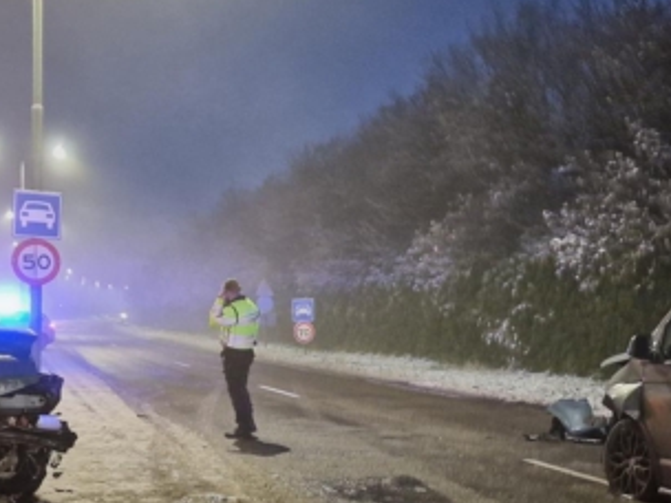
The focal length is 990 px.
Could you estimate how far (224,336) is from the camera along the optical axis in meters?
12.0

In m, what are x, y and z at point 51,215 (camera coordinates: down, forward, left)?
(-0.54, 15.43, 4.37)

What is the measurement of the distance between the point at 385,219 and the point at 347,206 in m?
5.38

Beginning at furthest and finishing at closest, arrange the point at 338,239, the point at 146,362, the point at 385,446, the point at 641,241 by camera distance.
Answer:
the point at 338,239 → the point at 146,362 → the point at 641,241 → the point at 385,446

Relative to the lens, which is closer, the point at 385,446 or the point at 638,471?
the point at 638,471

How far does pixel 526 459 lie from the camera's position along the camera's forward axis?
1000cm

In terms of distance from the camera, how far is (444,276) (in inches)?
1253

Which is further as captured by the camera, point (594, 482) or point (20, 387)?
point (594, 482)

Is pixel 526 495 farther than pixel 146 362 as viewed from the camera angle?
No

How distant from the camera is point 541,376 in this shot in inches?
889

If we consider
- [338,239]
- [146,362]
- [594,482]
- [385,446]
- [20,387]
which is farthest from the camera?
[338,239]

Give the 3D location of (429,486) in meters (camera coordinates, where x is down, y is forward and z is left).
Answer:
(2.06, 8.48, -0.82)

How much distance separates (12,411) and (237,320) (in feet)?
15.8

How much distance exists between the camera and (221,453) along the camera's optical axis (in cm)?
1036

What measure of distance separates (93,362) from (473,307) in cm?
1138

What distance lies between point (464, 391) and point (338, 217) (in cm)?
2766

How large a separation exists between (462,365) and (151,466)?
19662mm

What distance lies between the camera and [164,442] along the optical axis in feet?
36.5

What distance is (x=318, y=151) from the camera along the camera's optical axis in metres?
54.0

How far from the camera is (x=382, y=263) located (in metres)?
40.2

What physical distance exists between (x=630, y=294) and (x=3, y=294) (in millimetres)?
17534

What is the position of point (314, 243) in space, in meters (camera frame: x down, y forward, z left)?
(-0.33, 50.07, 1.04)

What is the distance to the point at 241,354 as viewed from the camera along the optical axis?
1175 centimetres
